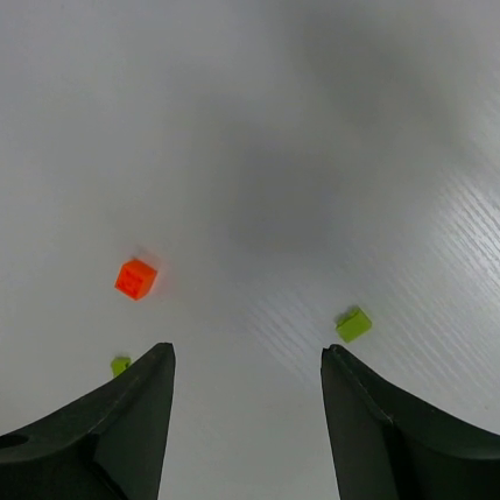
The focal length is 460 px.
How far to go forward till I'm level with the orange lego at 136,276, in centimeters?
It's 9.2 cm.
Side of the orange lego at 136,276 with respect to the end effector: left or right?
Left.
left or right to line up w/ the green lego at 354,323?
Hmm, right.
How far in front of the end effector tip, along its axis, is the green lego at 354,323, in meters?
The green lego at 354,323 is 0.058 m ahead.
